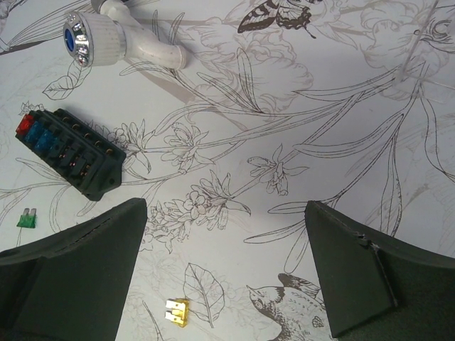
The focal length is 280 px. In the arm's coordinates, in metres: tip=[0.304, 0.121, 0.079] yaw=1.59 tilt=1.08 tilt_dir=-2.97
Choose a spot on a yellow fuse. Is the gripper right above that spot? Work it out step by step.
Yellow fuse: at (176, 312)
Going straight down, the gripper lands at: (247, 211)
Error right in the picture: about -0.059 m
Error up in the picture: about -0.079 m
Picture right, in the arm's axes = (cos(yaw), sin(yaw)) = (cos(1.59), sin(1.59)) = (-0.019, 1.000)
Picture up, in the arm's axes = (-sin(yaw), cos(yaw)) = (-1.000, -0.019)
Move = error right * picture right + error up * picture up = -0.059 * (-0.019, 1.000) + (-0.079) * (-1.000, -0.019) = (0.080, -0.057) m
New position = tip + move = (0.304, 0.121) + (0.080, -0.057) = (0.384, 0.064) m
Distance to move = sqrt(0.080^2 + (-0.057)^2) = 0.098 m
Lined up (within 0.02 m)? 0.098 >= 0.02, so no
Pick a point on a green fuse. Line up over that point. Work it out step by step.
Green fuse: at (27, 218)
Going straight down, the gripper lands at: (247, 211)
Error right in the picture: about -0.224 m
Error up in the picture: about -0.005 m
Picture right, in the arm's axes = (cos(yaw), sin(yaw)) = (cos(1.59), sin(1.59)) = (-0.019, 1.000)
Picture up, in the arm's axes = (-sin(yaw), cos(yaw)) = (-1.000, -0.019)
Move = error right * picture right + error up * picture up = -0.224 * (-0.019, 1.000) + (-0.005) * (-1.000, -0.019) = (0.009, -0.224) m
New position = tip + move = (0.304, 0.121) + (0.009, -0.224) = (0.313, -0.103) m
Distance to move = sqrt(0.009^2 + (-0.224)^2) = 0.224 m
Already lined up (within 0.02 m)? 0.224 >= 0.02, so no
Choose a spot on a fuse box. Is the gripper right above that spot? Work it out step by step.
Fuse box: at (70, 152)
Going straight down, the gripper lands at: (247, 211)
Error right in the picture: about -0.149 m
Error up in the picture: about 0.051 m
Picture right, in the arm's axes = (cos(yaw), sin(yaw)) = (cos(1.59), sin(1.59)) = (-0.019, 1.000)
Picture up, in the arm's axes = (-sin(yaw), cos(yaw)) = (-1.000, -0.019)
Move = error right * picture right + error up * picture up = -0.149 * (-0.019, 1.000) + 0.051 * (-1.000, -0.019) = (-0.048, -0.150) m
New position = tip + move = (0.304, 0.121) + (-0.048, -0.150) = (0.256, -0.029) m
Distance to move = sqrt((-0.048)^2 + (-0.150)^2) = 0.157 m
Lined up (within 0.02 m)? 0.157 >= 0.02, so no
